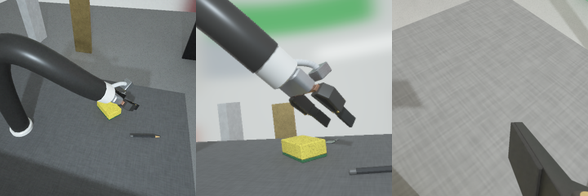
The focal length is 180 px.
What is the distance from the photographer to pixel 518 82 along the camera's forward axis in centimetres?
23.0

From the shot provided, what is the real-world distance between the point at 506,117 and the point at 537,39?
0.143 m

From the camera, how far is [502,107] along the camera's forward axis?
0.207m

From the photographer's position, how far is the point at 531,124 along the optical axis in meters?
0.202

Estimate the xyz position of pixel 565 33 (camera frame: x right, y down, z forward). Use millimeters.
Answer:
(681, -587, 1748)

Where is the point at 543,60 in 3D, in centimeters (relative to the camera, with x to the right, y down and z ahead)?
(7.2, -5.1, 25.8)

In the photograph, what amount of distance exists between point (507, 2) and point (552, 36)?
0.105m

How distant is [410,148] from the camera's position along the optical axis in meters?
0.165

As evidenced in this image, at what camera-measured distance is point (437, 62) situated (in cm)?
22.6

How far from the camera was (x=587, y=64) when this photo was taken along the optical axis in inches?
10.50

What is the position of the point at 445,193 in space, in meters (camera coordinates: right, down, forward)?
(-0.039, 0.082, 0.151)

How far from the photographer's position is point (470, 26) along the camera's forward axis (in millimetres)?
275

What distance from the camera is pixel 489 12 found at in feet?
0.982

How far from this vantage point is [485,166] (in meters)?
0.169

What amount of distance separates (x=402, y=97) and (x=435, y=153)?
2.97 inches

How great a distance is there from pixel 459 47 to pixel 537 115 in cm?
13.7
